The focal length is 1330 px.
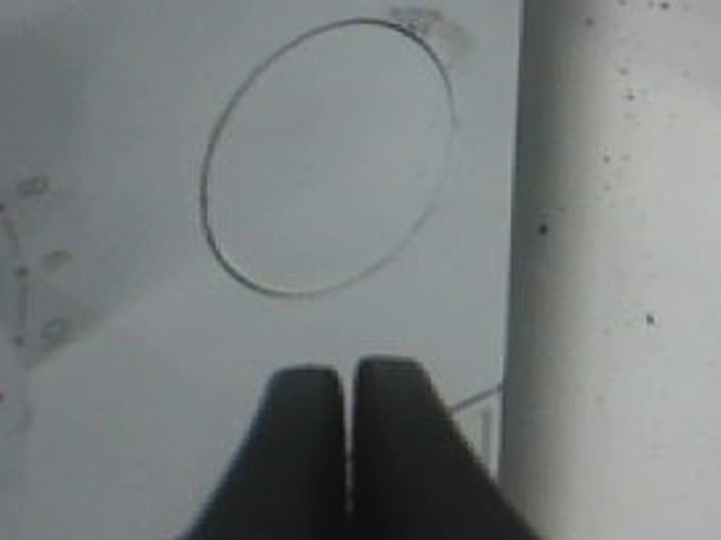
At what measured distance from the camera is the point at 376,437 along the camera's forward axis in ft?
0.342

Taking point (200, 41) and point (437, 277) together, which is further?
point (437, 277)

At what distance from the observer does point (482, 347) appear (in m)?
0.175

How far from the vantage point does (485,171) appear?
161 mm

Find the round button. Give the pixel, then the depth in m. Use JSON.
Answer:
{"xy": [328, 158], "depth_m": 0.146}

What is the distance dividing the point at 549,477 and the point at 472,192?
0.058m

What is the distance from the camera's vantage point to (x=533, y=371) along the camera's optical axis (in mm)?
198

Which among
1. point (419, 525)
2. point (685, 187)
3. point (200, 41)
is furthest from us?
point (685, 187)

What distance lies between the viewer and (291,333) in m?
0.155

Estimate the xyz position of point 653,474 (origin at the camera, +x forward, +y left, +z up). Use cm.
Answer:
(18.2, -3.9, -2.7)

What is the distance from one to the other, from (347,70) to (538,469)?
0.276 ft

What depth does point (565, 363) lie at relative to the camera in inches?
7.55

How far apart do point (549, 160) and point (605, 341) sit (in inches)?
1.01

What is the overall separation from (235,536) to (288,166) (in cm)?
6.2

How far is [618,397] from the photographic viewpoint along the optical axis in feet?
0.606

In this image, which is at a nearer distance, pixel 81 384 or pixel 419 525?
pixel 419 525

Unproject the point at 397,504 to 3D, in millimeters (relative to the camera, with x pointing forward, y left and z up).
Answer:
(95, -3, -16)

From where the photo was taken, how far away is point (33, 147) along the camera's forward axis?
0.411 feet
